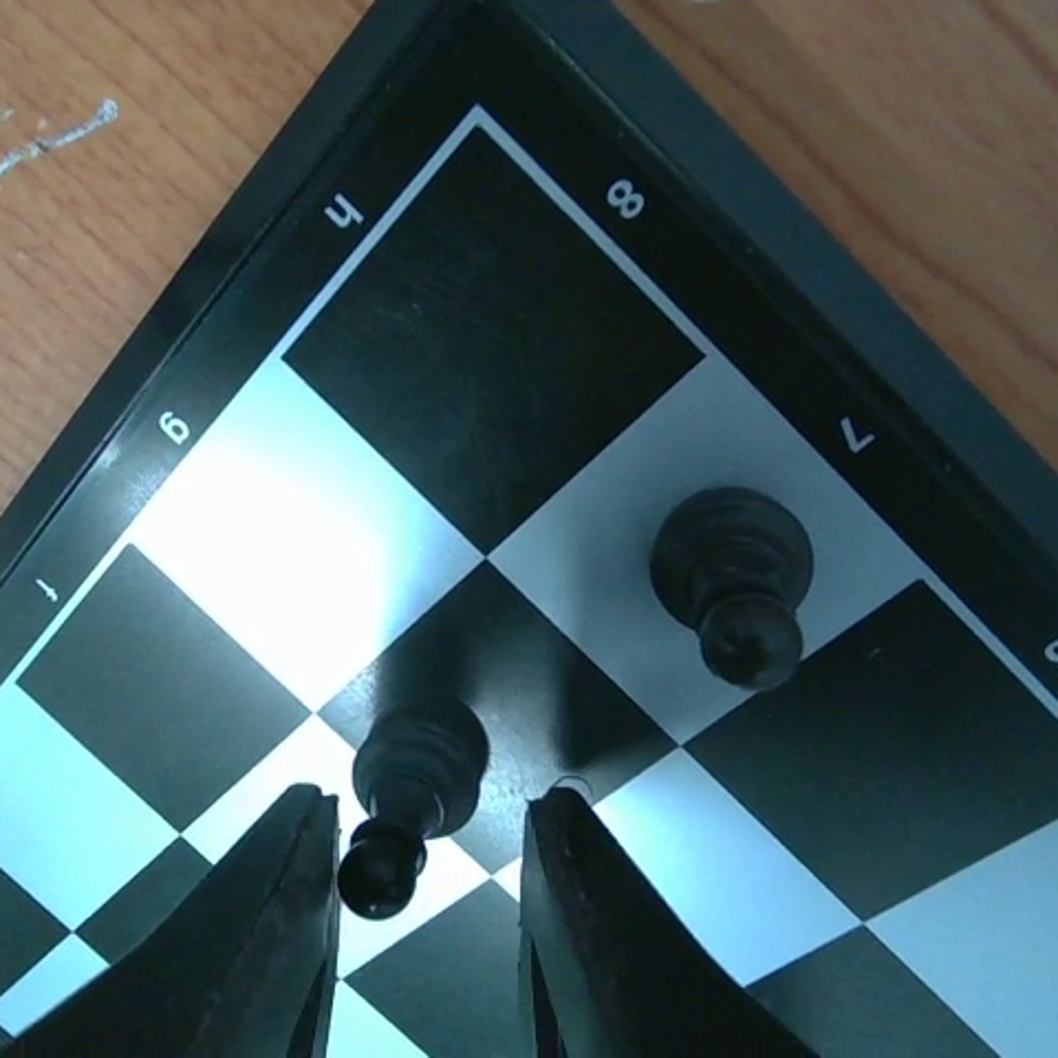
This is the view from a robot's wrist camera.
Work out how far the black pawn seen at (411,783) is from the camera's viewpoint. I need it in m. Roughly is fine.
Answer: 0.10 m
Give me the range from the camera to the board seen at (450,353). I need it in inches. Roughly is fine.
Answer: 4 in
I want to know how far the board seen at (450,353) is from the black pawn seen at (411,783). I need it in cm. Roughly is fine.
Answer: 5 cm
